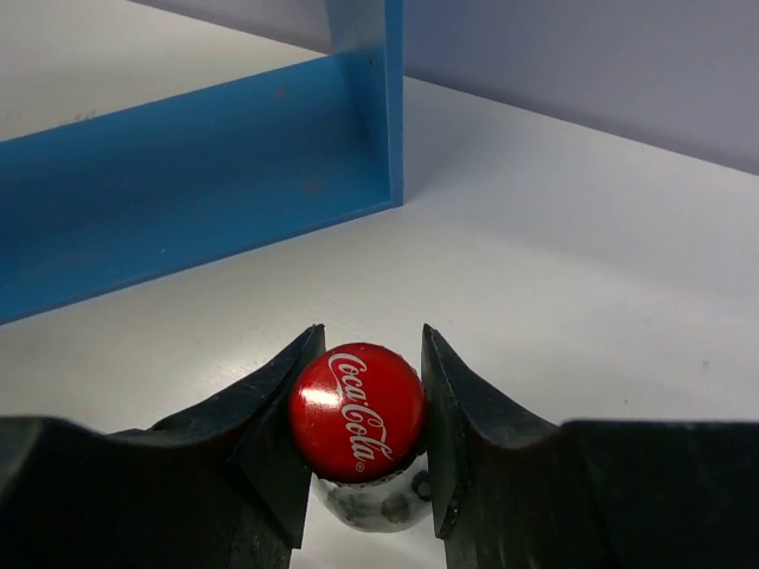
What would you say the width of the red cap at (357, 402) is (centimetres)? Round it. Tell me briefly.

To fit around the red cap at (357, 402), the fingers should spread 3 cm.

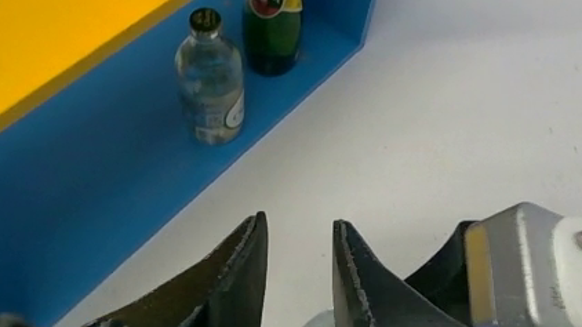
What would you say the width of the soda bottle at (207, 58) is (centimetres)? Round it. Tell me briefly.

To fit around the soda bottle at (207, 58), the fingers should spread 6 cm.

